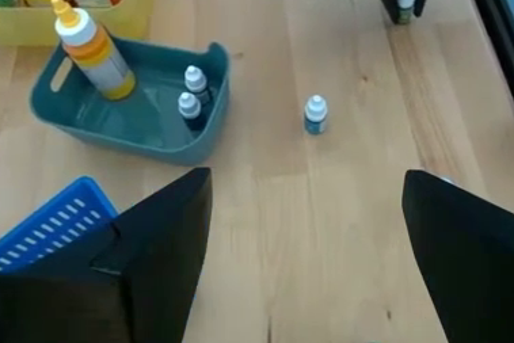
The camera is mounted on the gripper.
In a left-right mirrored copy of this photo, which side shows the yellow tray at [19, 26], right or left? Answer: right
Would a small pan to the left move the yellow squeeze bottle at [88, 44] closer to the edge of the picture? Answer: no
